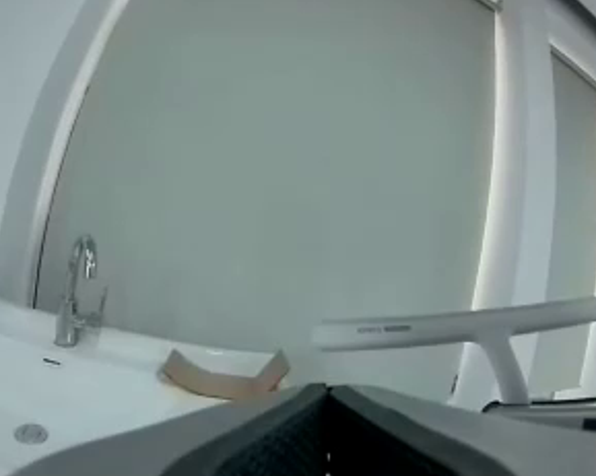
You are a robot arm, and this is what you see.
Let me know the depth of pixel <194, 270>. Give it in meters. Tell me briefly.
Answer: Pixel <194, 270> lies at roughly 0.84 m from the camera.
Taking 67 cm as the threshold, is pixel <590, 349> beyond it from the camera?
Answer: yes
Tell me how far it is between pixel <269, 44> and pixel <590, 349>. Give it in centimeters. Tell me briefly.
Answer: Going straight from pixel <269, 44> to pixel <590, 349> covers 178 cm.
